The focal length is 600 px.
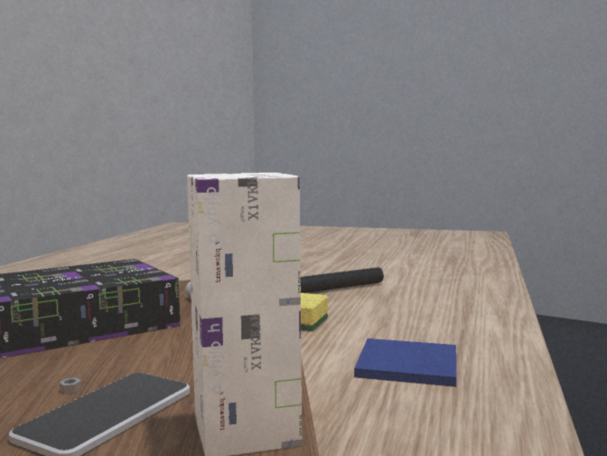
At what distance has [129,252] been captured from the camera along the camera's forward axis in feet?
4.151

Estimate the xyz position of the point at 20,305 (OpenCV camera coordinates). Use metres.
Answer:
(-0.300, 0.082, 0.627)

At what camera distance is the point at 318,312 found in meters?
0.732

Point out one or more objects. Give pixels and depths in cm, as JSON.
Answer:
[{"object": "box", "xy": [246, 310], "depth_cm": 41.6}, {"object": "phone", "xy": [98, 415], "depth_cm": 47.0}, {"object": "tile", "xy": [407, 362], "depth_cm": 59.0}]

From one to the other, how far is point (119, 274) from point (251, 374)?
0.380 meters

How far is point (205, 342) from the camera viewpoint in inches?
16.15

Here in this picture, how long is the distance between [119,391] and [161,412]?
0.048 m

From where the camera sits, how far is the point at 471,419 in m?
0.489

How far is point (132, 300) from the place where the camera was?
697mm

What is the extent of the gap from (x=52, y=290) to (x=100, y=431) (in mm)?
265

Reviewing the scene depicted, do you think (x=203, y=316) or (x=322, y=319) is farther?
(x=322, y=319)

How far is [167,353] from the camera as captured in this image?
639 millimetres

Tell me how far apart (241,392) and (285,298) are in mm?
73

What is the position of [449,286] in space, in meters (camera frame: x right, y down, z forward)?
(0.225, 0.090, 0.948)

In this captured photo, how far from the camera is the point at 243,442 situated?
42.7 centimetres

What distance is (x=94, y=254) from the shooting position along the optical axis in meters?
1.246

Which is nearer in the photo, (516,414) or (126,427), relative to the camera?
(126,427)

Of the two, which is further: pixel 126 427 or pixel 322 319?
pixel 322 319
